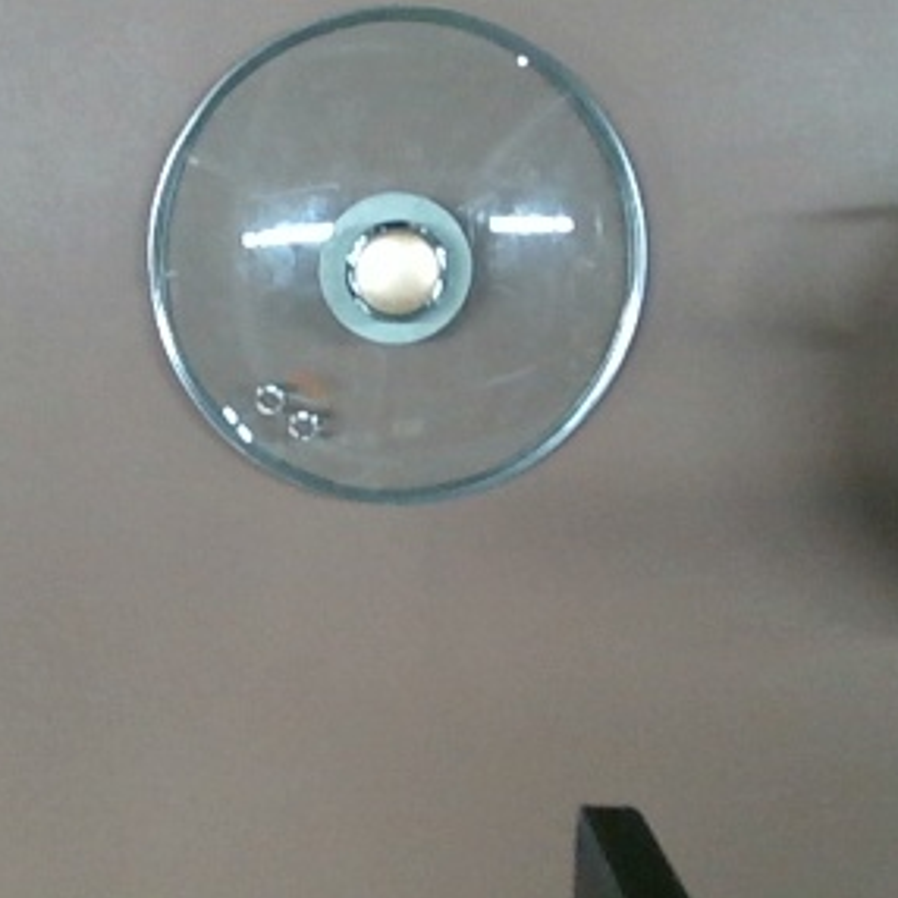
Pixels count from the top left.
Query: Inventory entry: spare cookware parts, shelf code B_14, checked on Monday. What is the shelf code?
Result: B_14
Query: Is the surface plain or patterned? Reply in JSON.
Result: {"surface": "plain"}
Query: i need the depth for the lid at (503, 337)
I need it in meters.
Result: About 0.603m
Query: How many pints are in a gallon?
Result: There are 8 pints in a gallon.
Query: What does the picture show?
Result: A round, clear glass lid with a shiny rim and a central knob lies on a plain brownish-grey surface, with a dark gripper tip at the bottom edge.
Query: From this photo, how wide is the lid at (503, 337)? I need it in meters.
Result: About 0.243m
